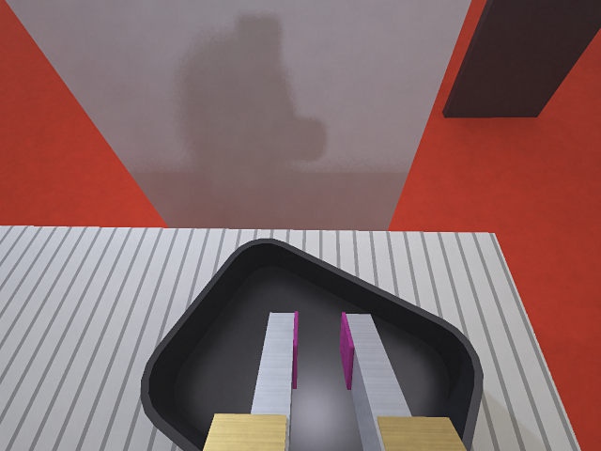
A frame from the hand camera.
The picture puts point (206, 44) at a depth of 0.52 m.
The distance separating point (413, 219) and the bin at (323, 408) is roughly 1.37 m.
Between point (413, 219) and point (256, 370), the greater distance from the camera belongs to point (413, 219).
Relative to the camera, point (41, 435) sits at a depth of 0.26 m.
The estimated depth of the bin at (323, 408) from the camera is 0.26 m.
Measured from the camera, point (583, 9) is 1.44 m away.
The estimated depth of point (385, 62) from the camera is 0.53 m.
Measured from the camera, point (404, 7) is 0.46 m away.
